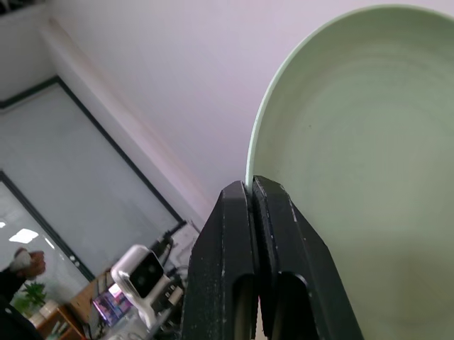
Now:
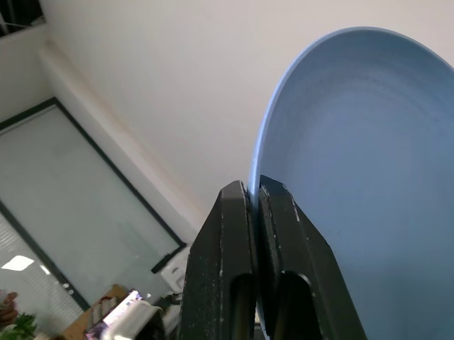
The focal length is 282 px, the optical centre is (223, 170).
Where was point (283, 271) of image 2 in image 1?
on the gripper
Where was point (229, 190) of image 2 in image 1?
on the gripper
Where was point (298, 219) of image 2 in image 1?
on the gripper
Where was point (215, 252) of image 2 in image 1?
on the gripper
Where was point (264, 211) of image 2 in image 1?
on the gripper
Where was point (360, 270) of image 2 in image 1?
hidden
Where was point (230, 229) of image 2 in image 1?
on the gripper
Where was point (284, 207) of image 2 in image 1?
on the gripper
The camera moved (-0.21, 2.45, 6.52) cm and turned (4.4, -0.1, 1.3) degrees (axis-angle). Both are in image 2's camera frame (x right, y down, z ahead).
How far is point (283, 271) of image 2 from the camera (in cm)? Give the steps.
In image 1: it moves with the camera, so can't triangulate
Depth ≈ 6.1 cm
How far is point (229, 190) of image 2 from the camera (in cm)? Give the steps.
In image 1: it moves with the camera, so can't triangulate
Depth ≈ 8.3 cm
